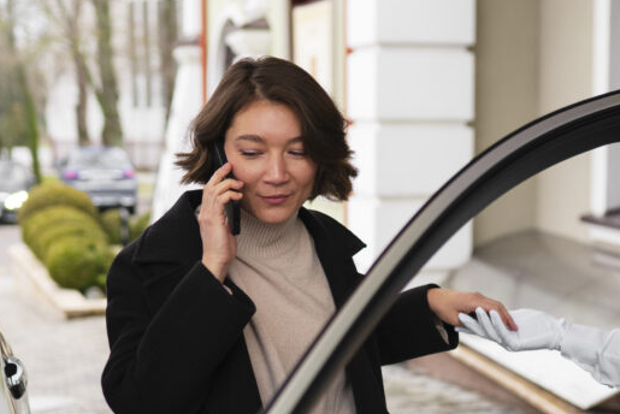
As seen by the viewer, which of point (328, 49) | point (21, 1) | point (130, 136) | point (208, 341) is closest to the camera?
point (208, 341)

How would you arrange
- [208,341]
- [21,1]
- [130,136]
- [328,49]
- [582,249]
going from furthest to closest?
1. [130,136]
2. [21,1]
3. [328,49]
4. [582,249]
5. [208,341]

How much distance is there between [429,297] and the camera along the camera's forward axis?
204 centimetres

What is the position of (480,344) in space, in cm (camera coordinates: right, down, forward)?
(106, 86, 721)

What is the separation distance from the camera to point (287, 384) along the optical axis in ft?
3.62

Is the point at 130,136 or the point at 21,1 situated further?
the point at 130,136

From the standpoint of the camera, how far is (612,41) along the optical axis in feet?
24.0

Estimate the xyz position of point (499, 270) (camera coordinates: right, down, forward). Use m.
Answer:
(1.25, 0.42, 7.70)

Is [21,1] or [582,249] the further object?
[21,1]

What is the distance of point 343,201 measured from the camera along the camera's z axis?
223cm

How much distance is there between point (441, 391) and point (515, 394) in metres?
0.75

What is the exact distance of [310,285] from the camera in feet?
6.60

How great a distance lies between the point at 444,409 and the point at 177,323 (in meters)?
5.04

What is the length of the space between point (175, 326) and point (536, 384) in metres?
4.98

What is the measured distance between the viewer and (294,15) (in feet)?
39.0

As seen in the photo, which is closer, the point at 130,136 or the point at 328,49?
the point at 328,49

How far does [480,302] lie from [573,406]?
14.0 ft

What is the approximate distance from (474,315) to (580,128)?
645 millimetres

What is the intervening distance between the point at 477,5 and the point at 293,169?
642 cm

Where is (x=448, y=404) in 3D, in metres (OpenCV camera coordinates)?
(0.81, 1.16, 6.76)

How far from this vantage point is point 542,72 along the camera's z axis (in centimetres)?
823

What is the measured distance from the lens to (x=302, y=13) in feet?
37.1

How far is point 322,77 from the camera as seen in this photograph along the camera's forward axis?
34.2 ft
